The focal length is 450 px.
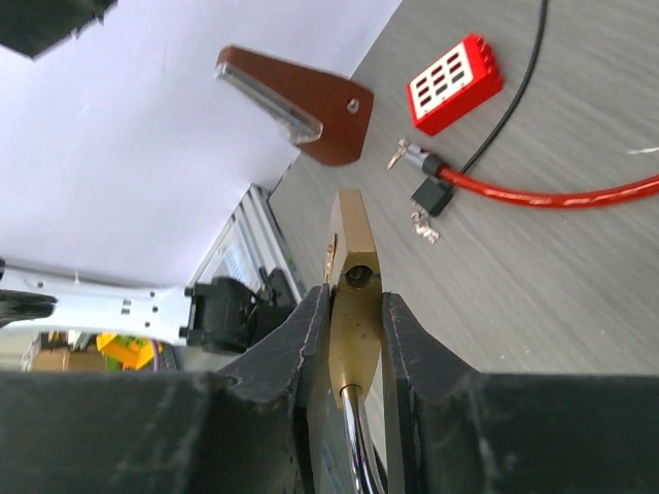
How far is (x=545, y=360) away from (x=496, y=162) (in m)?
0.20

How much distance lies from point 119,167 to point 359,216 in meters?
0.68

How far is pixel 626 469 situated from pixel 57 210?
2.784ft

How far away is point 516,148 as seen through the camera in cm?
41.9

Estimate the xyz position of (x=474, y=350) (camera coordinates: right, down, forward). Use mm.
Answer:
(135, 96, 402)

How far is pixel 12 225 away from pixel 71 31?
0.71 m

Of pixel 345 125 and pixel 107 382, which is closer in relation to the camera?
pixel 107 382

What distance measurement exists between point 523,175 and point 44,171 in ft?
2.21

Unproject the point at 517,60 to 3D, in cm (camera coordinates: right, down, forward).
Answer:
(19.4, -19.3, 44.3)

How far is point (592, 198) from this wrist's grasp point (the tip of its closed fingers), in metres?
0.29

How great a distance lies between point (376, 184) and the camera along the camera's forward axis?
56.8 cm

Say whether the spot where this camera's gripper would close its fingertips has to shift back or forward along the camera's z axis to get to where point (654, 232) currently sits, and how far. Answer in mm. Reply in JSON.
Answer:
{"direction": "forward", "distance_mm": 161}

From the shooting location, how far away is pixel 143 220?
0.81 m

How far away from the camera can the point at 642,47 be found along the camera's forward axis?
348 mm

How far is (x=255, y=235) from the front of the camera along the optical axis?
30.45 inches

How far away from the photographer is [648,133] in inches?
12.94

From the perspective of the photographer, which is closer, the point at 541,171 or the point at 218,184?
the point at 541,171

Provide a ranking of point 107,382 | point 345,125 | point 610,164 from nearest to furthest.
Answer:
point 107,382 < point 610,164 < point 345,125

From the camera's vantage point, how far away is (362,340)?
0.478 ft

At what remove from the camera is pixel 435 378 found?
0.07 metres

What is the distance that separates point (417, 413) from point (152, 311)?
0.52 meters

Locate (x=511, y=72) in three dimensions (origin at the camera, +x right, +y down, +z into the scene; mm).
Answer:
(189, -181, 446)

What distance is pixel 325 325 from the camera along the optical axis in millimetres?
114

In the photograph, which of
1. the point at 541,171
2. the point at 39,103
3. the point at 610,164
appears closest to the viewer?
the point at 610,164

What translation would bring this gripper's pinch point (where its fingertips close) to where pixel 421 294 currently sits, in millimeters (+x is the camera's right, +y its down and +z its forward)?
(89, 33, 317)

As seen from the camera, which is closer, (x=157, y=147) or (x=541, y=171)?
(x=541, y=171)

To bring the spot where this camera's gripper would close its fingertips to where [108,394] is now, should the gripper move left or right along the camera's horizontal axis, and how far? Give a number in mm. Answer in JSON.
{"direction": "left", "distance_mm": 26}
